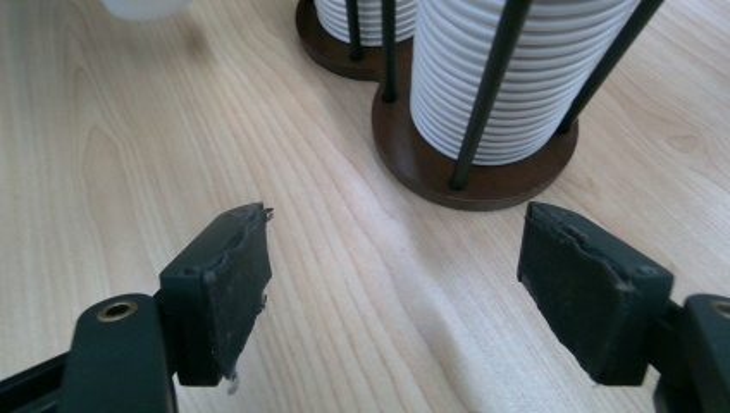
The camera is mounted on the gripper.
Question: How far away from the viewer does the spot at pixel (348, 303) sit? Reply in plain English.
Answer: In this image, the depth of the spot at pixel (348, 303) is roughly 17.0 centimetres.

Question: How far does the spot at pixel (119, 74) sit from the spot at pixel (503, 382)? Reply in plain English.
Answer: The straight-line distance between the spot at pixel (503, 382) and the spot at pixel (119, 74) is 28.9 centimetres.

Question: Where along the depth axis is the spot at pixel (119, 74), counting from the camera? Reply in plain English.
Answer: In this image, the depth of the spot at pixel (119, 74) is roughly 24.8 centimetres.

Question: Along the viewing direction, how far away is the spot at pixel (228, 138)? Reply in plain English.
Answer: The spot at pixel (228, 138) has a depth from the camera of 21.7 centimetres.

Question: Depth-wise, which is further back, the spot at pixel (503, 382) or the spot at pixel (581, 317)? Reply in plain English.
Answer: When the spot at pixel (503, 382) and the spot at pixel (581, 317) are compared by camera distance, the farther is the spot at pixel (503, 382).

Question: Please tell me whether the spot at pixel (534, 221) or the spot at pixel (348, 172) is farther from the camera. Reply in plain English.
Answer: Comparing how far the spot at pixel (534, 221) and the spot at pixel (348, 172) are from the camera, the farther is the spot at pixel (348, 172).

